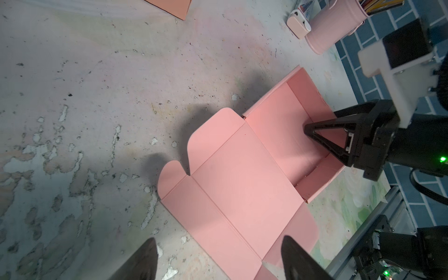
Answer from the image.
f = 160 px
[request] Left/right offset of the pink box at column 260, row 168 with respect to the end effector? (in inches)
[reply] right: 2.2
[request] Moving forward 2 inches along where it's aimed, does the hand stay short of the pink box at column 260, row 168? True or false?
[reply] true
